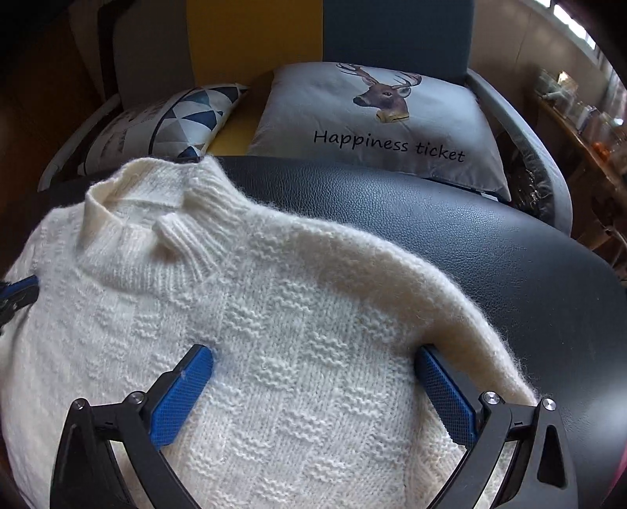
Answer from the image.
how far away is the spot at pixel (452,100) from the camera in this shot
A) 0.24 meters
B) 0.35 meters
Answer: B
Please tell me the depth of the spot at pixel (177,134) as seen from the camera.
A) 3.34 meters
B) 1.63 meters
C) 0.39 meters
D) 0.80 meters
Answer: C
How far into the scene is the spot at pixel (387,189), counting from the camera?
A) 0.11 meters
B) 0.08 meters
C) 0.16 meters
Answer: C
Tell me the distance between the spot at pixel (413,270) and the spot at pixel (387,189).
A) 0.09 meters
B) 0.04 meters
Answer: A
Seen from the camera, which is farther off, the spot at pixel (252,403) or the spot at pixel (390,230)?
A) the spot at pixel (390,230)
B) the spot at pixel (252,403)
Answer: A
